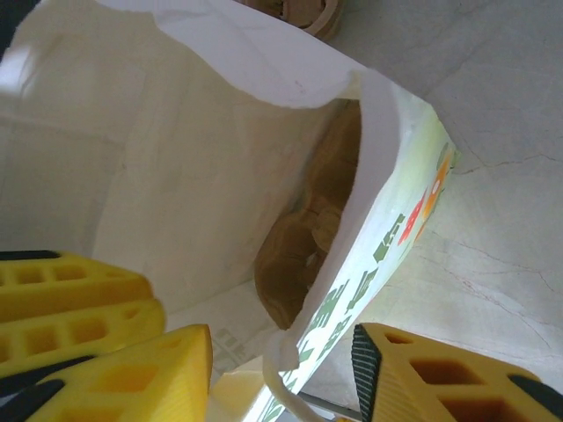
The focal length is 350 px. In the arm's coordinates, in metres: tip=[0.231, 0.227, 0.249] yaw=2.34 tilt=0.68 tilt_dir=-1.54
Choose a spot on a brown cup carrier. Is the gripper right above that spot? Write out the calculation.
Brown cup carrier: pixel (294, 251)
Where the gripper would land: (423, 245)
Offset right in the image ≈ -0.114 m
Offset up in the image ≈ -0.009 m
Image right, in the arm's axes = (cos(yaw), sin(yaw)) = (cos(2.34), sin(2.34)) = (-0.696, 0.718)
Image up, in the arm's axes = (-sin(yaw), cos(yaw)) = (-0.718, -0.696)
Move = offset right × image right + offset up × image up = -0.114 × (-0.696, 0.718) + (-0.009) × (-0.718, -0.696) = (0.086, -0.076) m
Goal = tip + move = (0.231, 0.227) + (0.086, -0.076) = (0.317, 0.151) m
Length of the move = √(0.086² + (-0.076)²) = 0.115 m
Lined up (within 0.02 m)? 0.115 ≥ 0.02, so no
